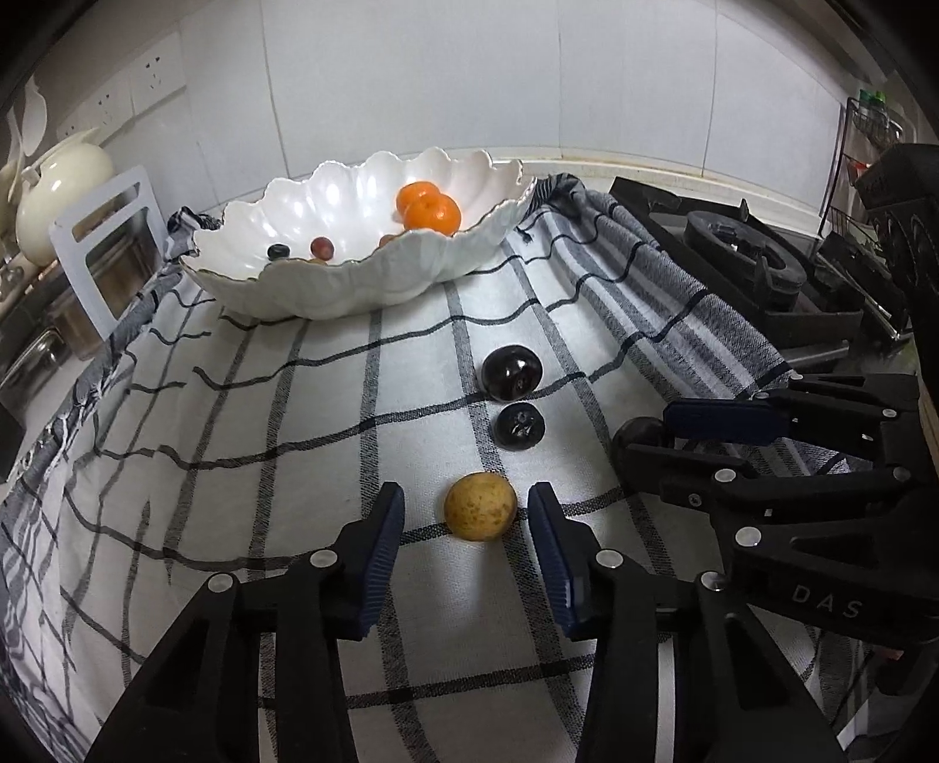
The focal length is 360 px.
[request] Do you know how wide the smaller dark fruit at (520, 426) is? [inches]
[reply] 0.9 in.
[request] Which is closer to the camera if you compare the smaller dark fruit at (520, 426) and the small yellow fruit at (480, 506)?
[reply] The small yellow fruit.
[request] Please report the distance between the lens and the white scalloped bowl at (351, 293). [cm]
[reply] 18.2 cm.
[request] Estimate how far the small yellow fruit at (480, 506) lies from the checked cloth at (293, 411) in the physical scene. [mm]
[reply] 116 mm.
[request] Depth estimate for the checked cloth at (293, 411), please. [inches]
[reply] 7.0 in.
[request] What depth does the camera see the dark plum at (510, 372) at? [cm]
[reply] 16.3 cm.
